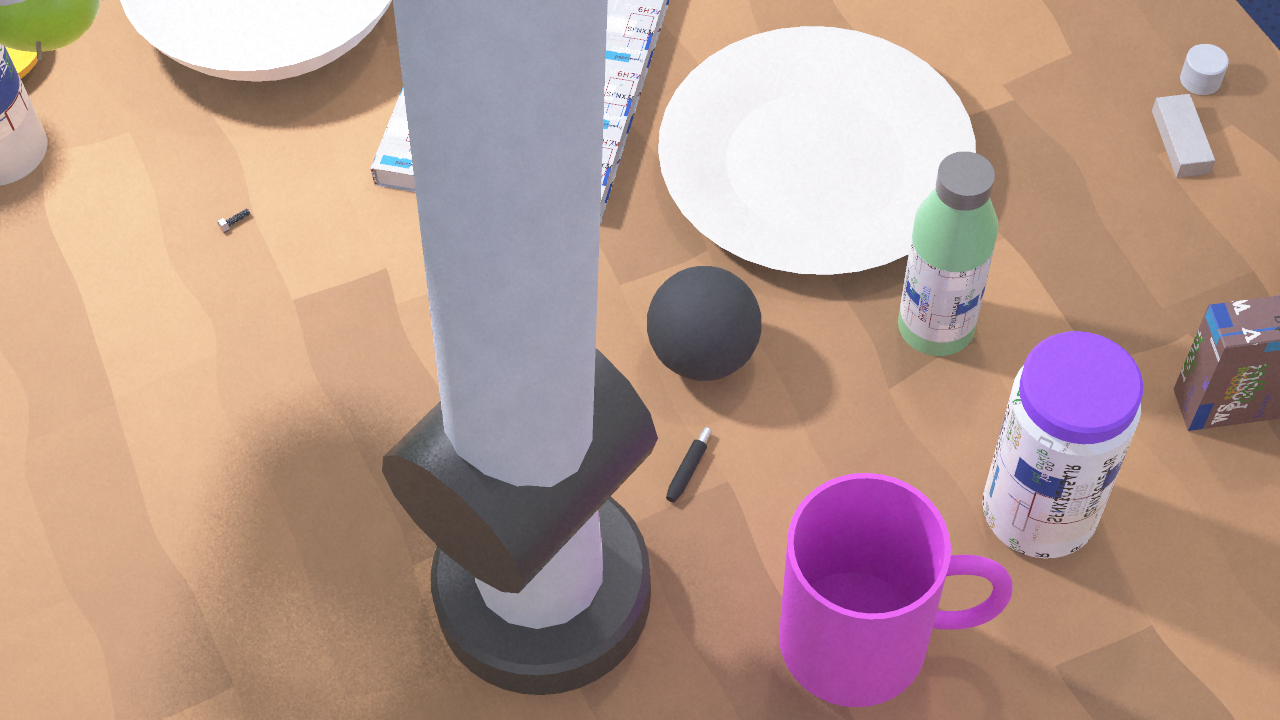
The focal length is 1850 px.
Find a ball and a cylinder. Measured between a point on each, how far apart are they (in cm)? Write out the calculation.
Ball: at (704, 323), depth: about 103.7 cm
Cylinder: at (1204, 69), depth: about 117.8 cm
Gap across the image: about 36.3 cm
Depth gap = 117.8 - 103.7 = 14.1 cm
Distance = sqrt(gap across the image^2 + depth gap^2) = sqrt(36.3^2 + 14.1^2) = 38.9 cm
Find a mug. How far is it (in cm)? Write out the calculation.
Location: (871, 570)
Edge pixels: (793, 516), (926, 650)
Size in the image = sqrt((926 - 793)^2 + (650 - 516)^2) = 189 px
True size: about 10.1 cm
Distance from the camera = focal length * true size / size in the image = 1850 * 10.1 / 189 = 98.9 cm
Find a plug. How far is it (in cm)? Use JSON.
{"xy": [688, 466], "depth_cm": 104.8}
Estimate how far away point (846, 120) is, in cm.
118.6
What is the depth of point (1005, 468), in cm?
97.1
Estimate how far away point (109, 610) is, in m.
1.020
